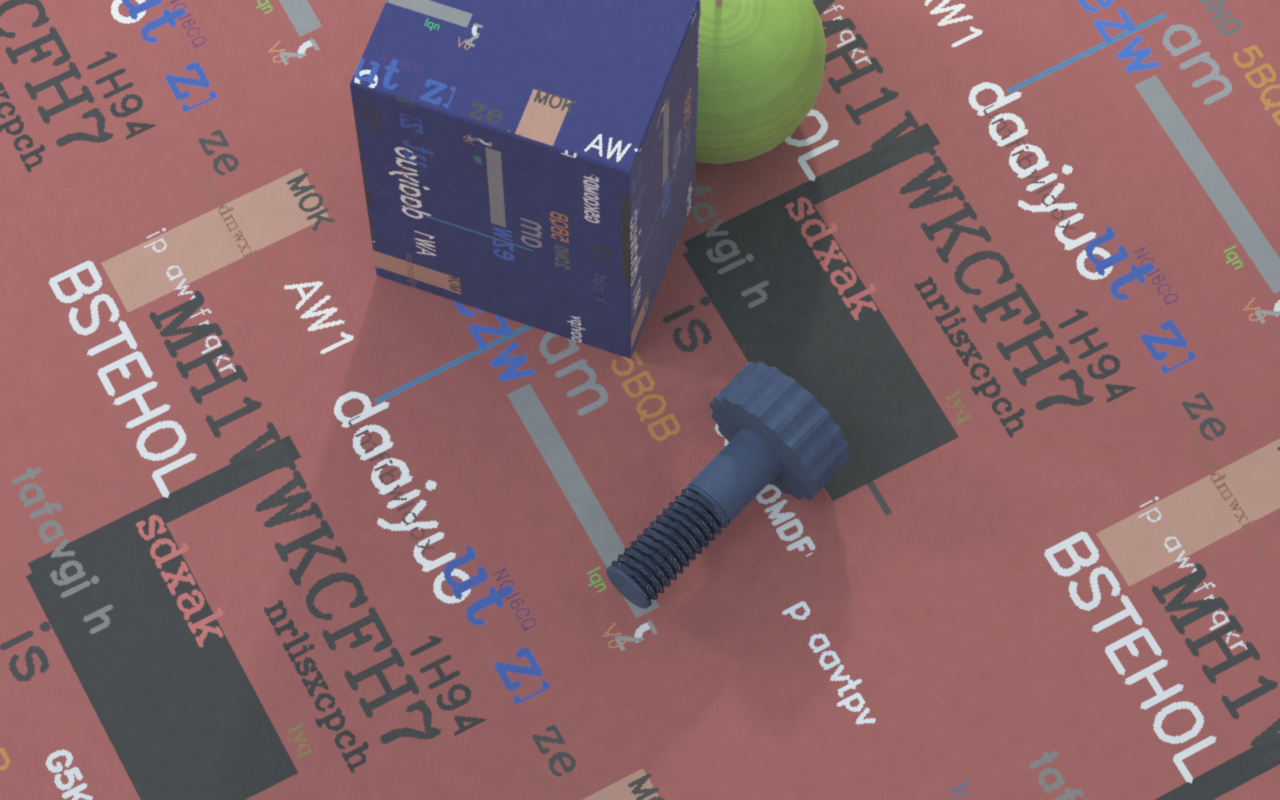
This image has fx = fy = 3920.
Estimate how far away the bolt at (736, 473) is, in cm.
131.6
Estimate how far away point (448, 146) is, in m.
1.27
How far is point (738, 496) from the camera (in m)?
1.32
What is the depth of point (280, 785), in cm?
131.1
